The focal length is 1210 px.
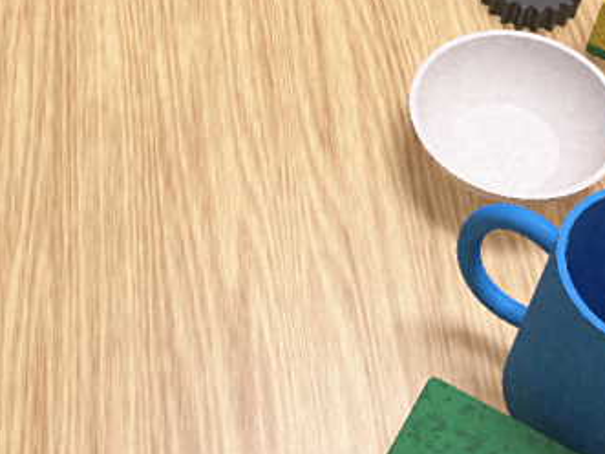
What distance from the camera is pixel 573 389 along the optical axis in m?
0.460

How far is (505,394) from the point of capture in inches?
20.41

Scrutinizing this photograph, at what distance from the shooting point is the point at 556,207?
22.64 inches

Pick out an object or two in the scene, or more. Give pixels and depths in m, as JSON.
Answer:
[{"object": "bowl", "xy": [516, 116], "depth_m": 0.598}]

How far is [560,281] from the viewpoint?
1.426 feet

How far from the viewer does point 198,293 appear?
0.538m

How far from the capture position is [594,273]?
0.506 m
